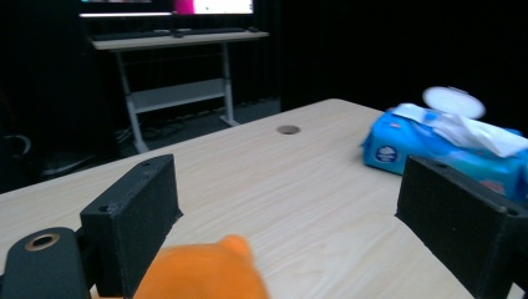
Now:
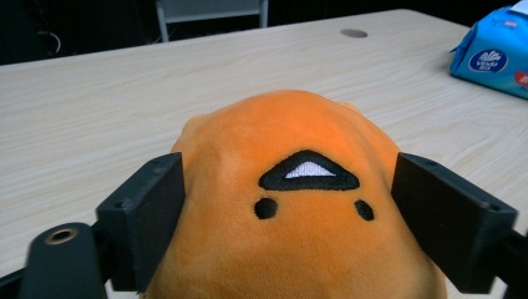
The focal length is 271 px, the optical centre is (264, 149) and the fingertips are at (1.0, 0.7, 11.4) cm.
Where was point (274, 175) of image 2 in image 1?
out of view
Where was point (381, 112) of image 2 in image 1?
[302, 213]
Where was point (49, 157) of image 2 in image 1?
out of view
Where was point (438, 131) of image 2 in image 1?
[349, 226]
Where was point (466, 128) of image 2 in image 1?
[371, 220]
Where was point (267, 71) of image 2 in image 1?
[208, 181]
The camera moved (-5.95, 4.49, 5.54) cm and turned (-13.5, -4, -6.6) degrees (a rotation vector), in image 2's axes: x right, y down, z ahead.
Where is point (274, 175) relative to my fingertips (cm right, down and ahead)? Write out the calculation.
In image 1: out of view, so can't triangulate
Depth by eye ≈ 8.8 cm
Right of the camera = (x - centre x) × depth / focal length = (274 - 264) × 8.8 / 271 = 0.3 cm
Down from the camera = (y - centre y) × depth / focal length = (175 - 149) × 8.8 / 271 = 0.8 cm
Offset = (right, down, depth) - fingertips = (0.3, 0.8, 8.8) - (1.0, 0.7, 11.4) = (-0.7, 0.1, -2.6) cm
Between the fingers? yes
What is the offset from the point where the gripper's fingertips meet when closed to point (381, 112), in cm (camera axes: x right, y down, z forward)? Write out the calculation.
In image 1: (302, 213)
Lens distortion: small
Corrected for the turn = (302, 213) rotated by (13.5, 4, 6.6) degrees = (316, 153)
Parallax in x = 316 - 381 = -65 px
Pixels from centre = 316 - 264 = 52 px
Depth = (focal length × move right - pixels from centre × move ahead) / parallax = (271 × (-5.95) - 52 × 5.54) / (-65) = (-1612.45 - 288.08) / (-65) = -1900.53 / (-65) = 29.2 cm
Right of the camera = (x - centre x) × depth / focal length = (381 - 264) × 29.2 / 271 = 12.6 cm
Down from the camera = (y - centre y) × depth / focal length = (112 - 149) × 29.2 / 271 = -4.0 cm
Offset = (right, down, depth) - fingertips = (12.6, -4.0, 29.2) - (1.0, 0.7, 11.4) = (11.6, -4.7, 17.8) cm
Between the fingers? no
